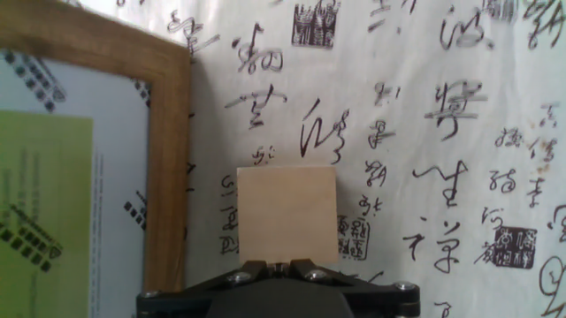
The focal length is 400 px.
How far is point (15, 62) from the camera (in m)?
0.194
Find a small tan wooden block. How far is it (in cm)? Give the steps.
Pixel: (286, 193)
Edges: (238, 216), (336, 214)
Apparent size = √((336 - 238)² + (216 - 214)²) = 98 px
True size ≈ 6.2 cm
Distance from the camera = focal length · true size / apparent size = 400 · 6.2 / 98 = 25.3 cm
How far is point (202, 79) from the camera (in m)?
0.307
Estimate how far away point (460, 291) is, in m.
0.304
